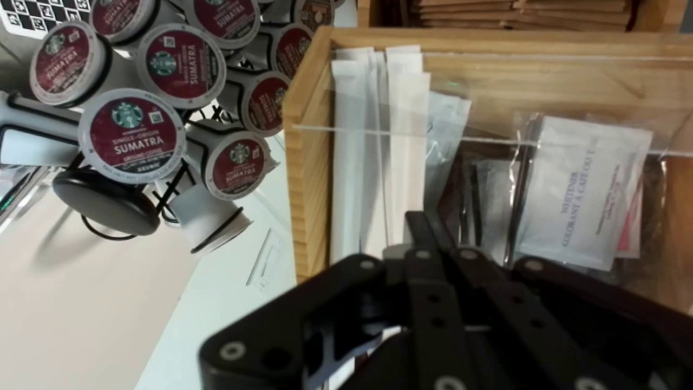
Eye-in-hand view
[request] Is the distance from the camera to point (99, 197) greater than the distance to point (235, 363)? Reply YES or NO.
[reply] YES
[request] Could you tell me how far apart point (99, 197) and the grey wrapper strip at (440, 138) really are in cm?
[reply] Approximately 20.2 centimeters
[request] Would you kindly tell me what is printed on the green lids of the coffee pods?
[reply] The lids on the coffee pods are actually dark red, and they read "Sumatra".
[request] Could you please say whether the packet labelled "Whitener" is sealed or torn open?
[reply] The whitener packet appears to be sealed.
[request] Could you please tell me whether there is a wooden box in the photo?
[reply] Yes, there is.
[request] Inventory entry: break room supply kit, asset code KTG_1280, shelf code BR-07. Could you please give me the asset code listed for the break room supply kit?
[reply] KTG_1280
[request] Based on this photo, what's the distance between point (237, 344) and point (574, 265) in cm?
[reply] Approximately 16.3 centimeters
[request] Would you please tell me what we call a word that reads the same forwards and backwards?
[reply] A word that reads the same in both directions is called a palindrome.
